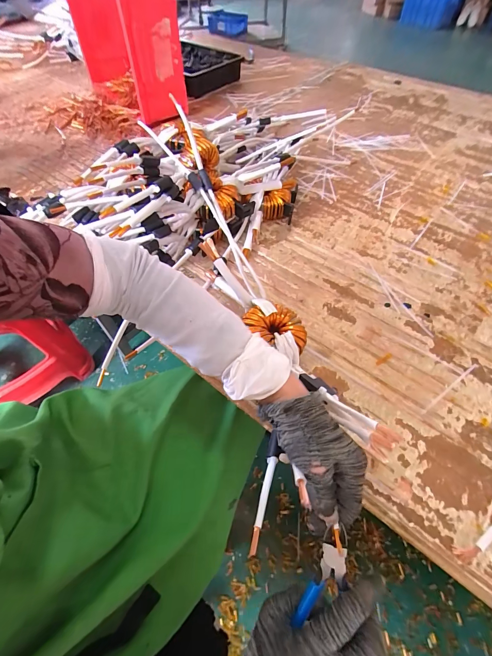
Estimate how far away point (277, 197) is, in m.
0.545
